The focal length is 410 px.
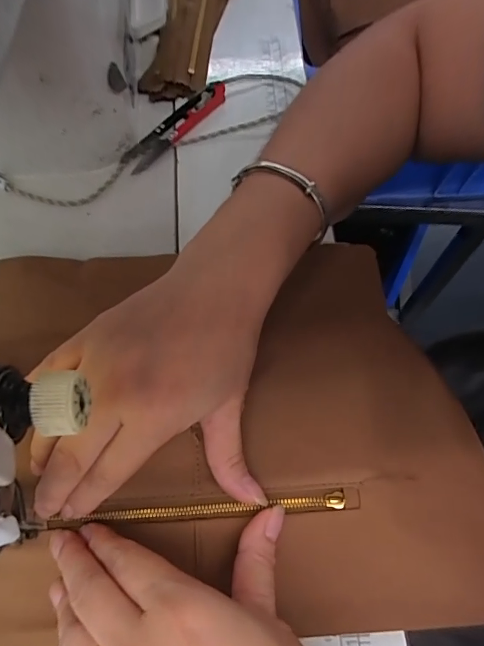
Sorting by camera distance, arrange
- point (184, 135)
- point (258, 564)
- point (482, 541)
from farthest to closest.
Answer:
point (184, 135)
point (482, 541)
point (258, 564)

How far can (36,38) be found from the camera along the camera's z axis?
0.257 meters

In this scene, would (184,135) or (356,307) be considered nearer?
(356,307)

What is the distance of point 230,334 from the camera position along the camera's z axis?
0.211 meters

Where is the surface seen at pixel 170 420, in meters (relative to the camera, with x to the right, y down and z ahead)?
(-0.035, 0.048, 0.191)

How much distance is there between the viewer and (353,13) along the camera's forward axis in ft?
2.210

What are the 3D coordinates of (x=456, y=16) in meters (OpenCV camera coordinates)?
(0.127, -0.177, 0.285)

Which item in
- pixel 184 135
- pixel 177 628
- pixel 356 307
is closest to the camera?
pixel 177 628

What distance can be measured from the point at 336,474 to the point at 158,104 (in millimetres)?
321

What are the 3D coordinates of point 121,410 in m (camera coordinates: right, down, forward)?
(-0.057, 0.042, 0.187)

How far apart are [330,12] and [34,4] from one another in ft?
1.649

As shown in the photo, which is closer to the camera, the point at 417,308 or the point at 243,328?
the point at 243,328

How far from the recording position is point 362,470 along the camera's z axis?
0.226 meters

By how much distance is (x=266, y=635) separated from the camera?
5.70 inches

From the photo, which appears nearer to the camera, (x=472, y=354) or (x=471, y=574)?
(x=471, y=574)

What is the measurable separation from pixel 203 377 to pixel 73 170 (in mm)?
223

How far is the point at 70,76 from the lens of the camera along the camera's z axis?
0.916ft

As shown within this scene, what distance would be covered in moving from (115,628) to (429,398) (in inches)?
8.74

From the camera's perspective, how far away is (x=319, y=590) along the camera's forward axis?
7.85 inches

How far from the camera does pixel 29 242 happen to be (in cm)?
29.5

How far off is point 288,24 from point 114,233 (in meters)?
0.283

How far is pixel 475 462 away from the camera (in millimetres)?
243

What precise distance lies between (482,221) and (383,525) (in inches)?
23.83
